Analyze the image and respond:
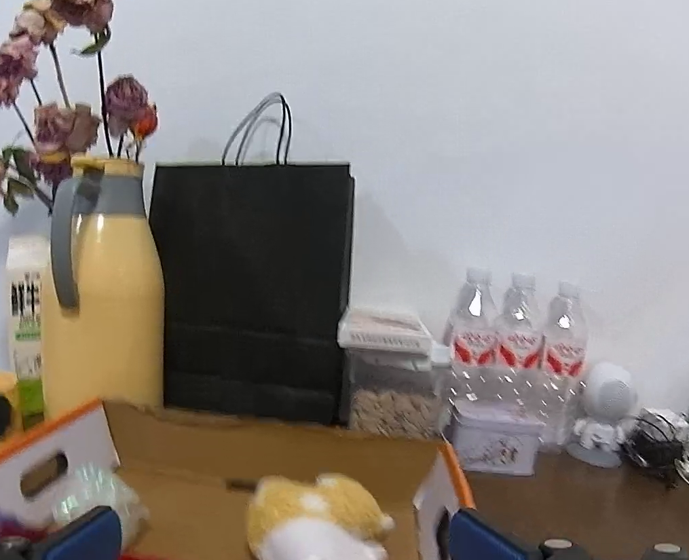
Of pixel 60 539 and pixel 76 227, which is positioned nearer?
pixel 60 539

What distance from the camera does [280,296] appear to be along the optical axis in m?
0.578

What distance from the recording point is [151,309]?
1.625 ft

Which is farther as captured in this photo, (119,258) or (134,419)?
(119,258)

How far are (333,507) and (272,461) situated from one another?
0.124m

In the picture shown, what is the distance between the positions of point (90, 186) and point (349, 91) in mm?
379

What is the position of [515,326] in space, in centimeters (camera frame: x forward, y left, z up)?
(63.5, -22.4, -5.3)

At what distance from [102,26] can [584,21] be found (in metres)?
0.649

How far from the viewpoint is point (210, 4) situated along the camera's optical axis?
68.9cm

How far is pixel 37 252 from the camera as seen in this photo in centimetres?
56.6

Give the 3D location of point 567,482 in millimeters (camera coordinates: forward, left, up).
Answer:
(518, -269, -222)

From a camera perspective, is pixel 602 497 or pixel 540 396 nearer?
pixel 602 497

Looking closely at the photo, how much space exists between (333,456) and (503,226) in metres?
0.402

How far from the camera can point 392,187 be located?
2.217ft

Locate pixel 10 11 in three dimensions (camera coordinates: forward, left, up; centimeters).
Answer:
(72.5, 60.5, 57.4)

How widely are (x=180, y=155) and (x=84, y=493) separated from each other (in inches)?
20.95

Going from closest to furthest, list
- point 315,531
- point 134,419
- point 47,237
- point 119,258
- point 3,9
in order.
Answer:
point 315,531 < point 134,419 < point 119,258 < point 47,237 < point 3,9

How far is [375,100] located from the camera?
26.50 inches

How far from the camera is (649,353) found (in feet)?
2.115

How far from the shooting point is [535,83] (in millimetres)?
651

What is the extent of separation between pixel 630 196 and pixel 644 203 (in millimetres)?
25

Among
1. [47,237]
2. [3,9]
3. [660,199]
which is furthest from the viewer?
[3,9]

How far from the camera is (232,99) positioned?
2.266 feet
